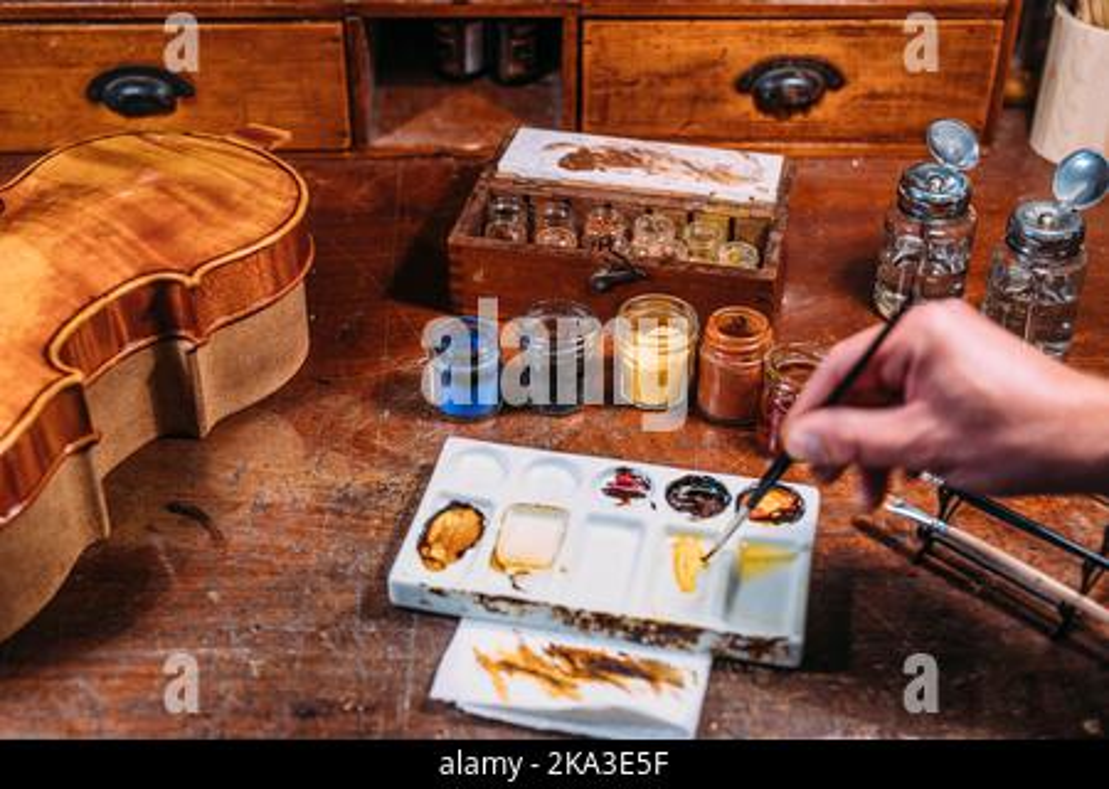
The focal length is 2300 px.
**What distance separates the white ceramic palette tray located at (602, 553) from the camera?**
107.9 cm

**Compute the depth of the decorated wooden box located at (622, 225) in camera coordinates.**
124.6 cm

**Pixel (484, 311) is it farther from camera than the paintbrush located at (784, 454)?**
Yes

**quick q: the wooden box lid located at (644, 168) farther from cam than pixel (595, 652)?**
Yes

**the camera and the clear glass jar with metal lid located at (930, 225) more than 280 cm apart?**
No

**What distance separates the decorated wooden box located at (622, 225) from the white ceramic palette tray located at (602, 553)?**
23.7 cm

